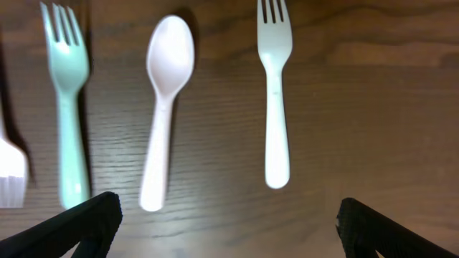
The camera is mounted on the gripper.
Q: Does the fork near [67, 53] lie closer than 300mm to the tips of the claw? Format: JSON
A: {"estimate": true}
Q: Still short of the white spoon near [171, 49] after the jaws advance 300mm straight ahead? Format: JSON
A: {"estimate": false}
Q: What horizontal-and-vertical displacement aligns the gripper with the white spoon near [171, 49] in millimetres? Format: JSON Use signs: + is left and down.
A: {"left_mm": 41, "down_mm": -53}
